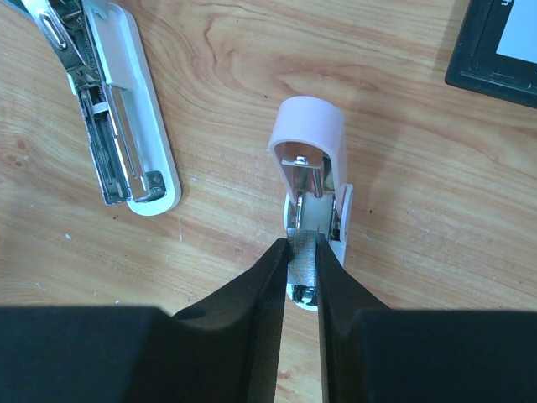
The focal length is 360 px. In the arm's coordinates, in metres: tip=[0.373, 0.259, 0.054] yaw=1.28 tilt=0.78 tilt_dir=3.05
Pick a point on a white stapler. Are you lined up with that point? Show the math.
White stapler: at (88, 27)
Where the gripper would land if it went straight down: (302, 246)
Gap right in the image ≈ -0.096 m
Gap up in the image ≈ 0.093 m
Image right, in the arm's axes = (cos(yaw), sin(yaw)) = (cos(1.28), sin(1.28)) = (0.287, 0.958)
Image up, in the arm's axes = (-sin(yaw), cos(yaw)) = (-0.958, 0.287)
Move = gap right × image right + gap up × image up = -0.096 × (0.287, 0.958) + 0.093 × (-0.958, 0.287) = (-0.117, -0.065) m
Target = tip + move = (0.373, 0.259) + (-0.117, -0.065) = (0.256, 0.194) m
Length of the move = √((-0.117)² + (-0.065)²) = 0.134 m
Lined up (within 0.02 m)? 0.134 ≥ 0.02, so no
